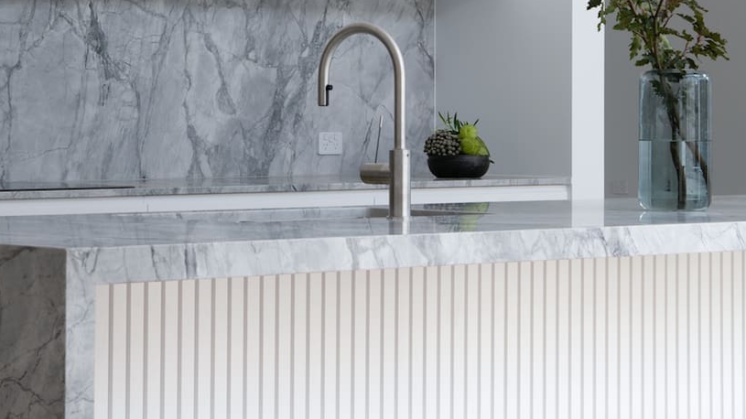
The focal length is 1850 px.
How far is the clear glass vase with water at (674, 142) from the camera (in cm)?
325.0
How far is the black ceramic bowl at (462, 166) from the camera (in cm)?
528.5
